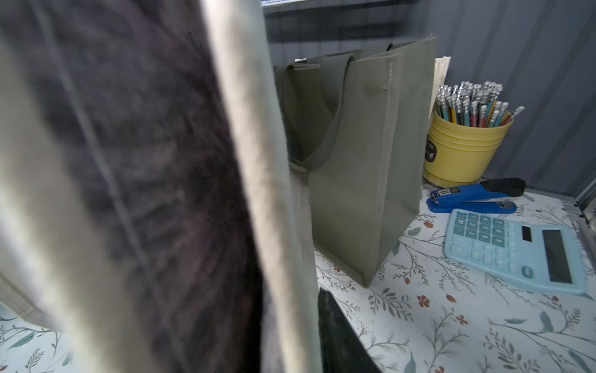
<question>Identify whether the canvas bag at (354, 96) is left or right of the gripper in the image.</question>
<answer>right</answer>
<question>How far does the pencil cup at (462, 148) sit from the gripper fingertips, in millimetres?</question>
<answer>439 mm</answer>
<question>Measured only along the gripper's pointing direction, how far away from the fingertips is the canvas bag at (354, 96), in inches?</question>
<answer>7.9 in</answer>
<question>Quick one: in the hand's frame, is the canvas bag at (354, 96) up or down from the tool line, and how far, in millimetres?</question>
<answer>up 63 mm</answer>
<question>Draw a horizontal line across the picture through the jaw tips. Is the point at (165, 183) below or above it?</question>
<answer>above</answer>
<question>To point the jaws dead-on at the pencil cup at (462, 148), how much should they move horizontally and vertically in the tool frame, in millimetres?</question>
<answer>right 314 mm, down 29 mm</answer>
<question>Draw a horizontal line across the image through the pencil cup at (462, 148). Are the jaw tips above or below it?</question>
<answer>below</answer>
